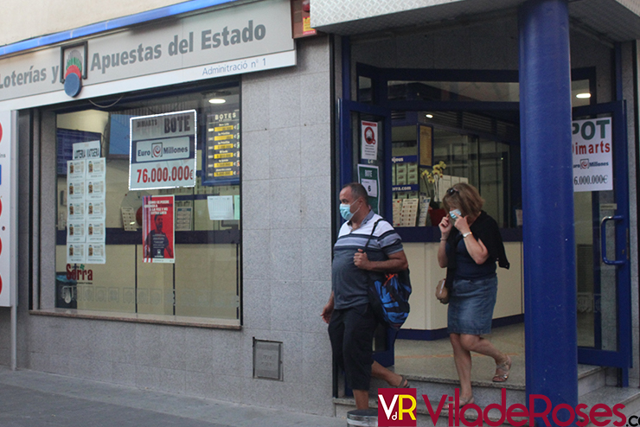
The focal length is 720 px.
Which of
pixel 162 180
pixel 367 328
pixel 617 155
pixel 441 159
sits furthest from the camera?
pixel 441 159

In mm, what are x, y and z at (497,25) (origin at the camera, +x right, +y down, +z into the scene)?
(1974, -2089, 7951)

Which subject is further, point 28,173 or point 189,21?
point 28,173

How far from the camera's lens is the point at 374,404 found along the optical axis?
6.34 meters

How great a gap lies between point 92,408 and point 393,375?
3037 millimetres

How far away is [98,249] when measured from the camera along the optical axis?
8.91m

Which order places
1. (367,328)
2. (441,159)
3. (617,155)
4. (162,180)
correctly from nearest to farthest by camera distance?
(367,328), (617,155), (162,180), (441,159)

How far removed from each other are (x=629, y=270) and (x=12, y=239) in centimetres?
710

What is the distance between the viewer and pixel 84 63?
8.49 metres

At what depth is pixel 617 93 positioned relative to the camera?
6.94 metres

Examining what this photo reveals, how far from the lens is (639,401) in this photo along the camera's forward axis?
22.0ft

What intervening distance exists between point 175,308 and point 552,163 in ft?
15.0

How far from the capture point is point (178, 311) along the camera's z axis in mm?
8109

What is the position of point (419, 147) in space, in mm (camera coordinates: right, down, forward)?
(1290, -862, 9339)

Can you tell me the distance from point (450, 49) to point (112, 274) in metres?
4.84

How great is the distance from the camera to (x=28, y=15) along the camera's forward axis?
9.34 meters

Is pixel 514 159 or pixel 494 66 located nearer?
pixel 494 66

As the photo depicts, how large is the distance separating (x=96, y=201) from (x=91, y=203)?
0.33 feet

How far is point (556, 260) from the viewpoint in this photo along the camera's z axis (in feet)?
17.9

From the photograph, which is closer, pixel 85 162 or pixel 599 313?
pixel 599 313

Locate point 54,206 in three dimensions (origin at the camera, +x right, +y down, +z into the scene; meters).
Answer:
(-3.41, -0.09, 9.21)

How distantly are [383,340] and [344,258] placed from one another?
1.56 metres

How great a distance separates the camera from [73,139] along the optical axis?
9.18m
